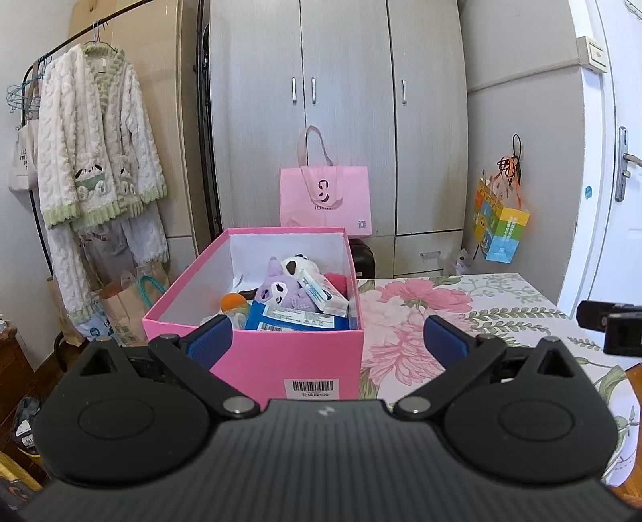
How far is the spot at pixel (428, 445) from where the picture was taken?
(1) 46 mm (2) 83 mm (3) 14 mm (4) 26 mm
1

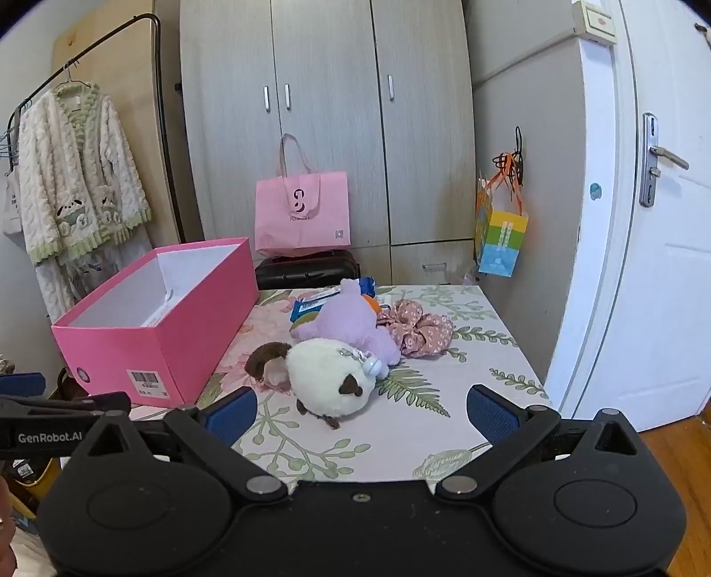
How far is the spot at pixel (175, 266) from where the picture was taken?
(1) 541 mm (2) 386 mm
1

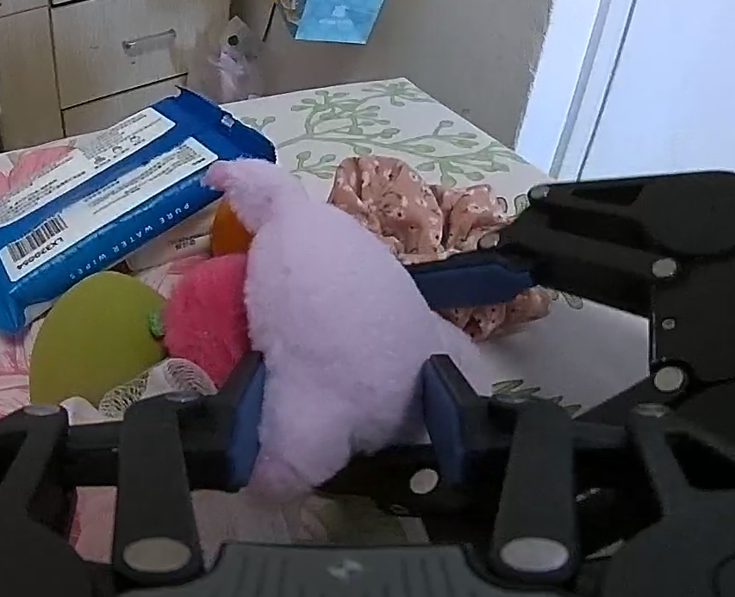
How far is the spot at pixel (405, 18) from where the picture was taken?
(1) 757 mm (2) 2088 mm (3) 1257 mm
1

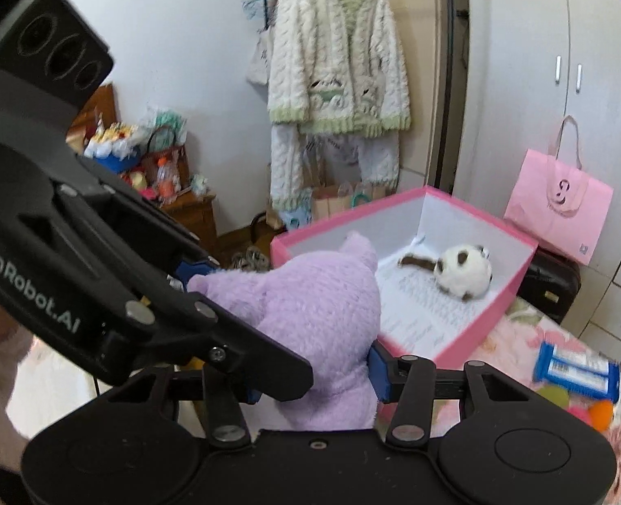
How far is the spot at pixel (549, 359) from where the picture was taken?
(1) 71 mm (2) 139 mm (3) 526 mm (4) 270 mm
4

